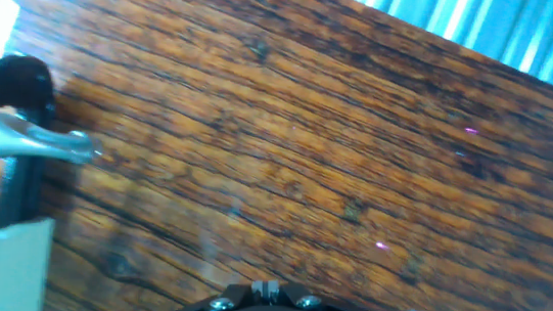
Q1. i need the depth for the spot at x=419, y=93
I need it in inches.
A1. 16.8

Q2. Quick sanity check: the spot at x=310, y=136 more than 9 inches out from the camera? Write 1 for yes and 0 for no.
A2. 1

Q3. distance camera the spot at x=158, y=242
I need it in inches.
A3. 17.5

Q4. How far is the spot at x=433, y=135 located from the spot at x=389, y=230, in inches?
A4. 3.8

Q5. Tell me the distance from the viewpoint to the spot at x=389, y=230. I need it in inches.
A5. 16.9

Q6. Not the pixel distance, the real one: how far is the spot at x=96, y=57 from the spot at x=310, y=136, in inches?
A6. 8.5

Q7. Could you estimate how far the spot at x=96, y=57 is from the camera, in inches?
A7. 17.4

